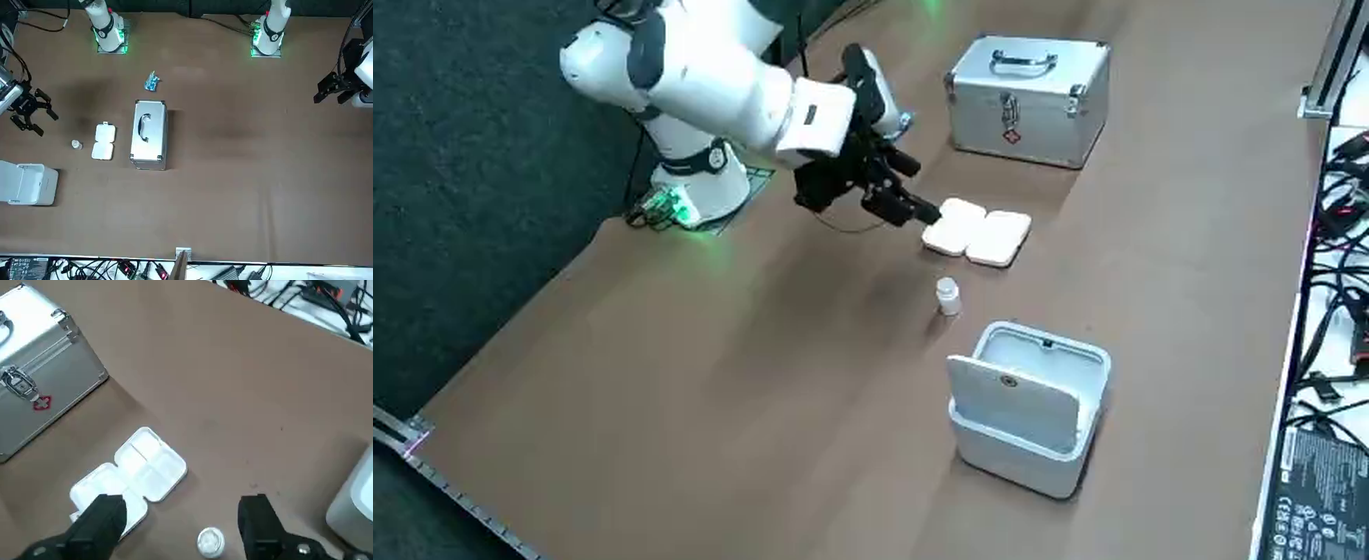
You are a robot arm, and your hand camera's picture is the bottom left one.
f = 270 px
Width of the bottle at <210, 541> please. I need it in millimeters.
33 mm
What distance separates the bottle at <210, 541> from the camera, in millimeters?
313 mm
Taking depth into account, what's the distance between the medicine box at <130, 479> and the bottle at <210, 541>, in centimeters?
15.5 cm
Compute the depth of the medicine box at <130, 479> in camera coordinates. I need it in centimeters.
40.1 cm
